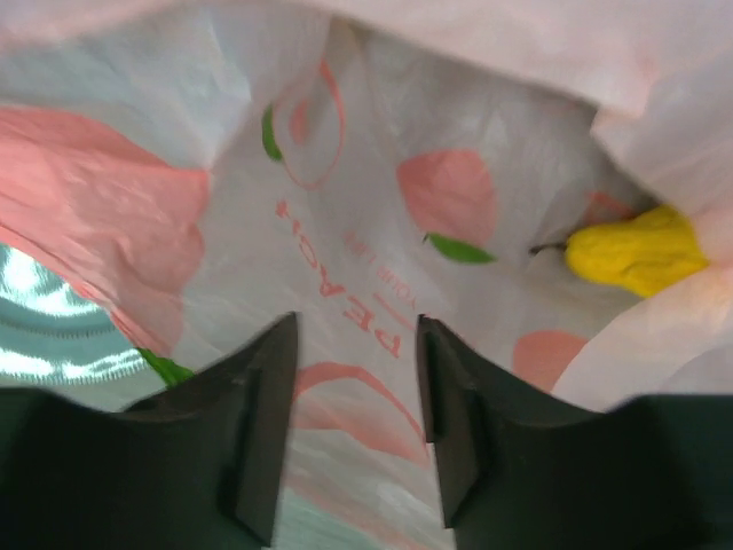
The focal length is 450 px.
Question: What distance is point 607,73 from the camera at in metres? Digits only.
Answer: 0.166

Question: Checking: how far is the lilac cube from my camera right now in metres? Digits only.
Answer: No lilac cube in view

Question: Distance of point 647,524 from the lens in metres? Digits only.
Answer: 0.037

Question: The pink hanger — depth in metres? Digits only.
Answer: Pink hanger not found

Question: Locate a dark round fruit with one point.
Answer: Not in this picture

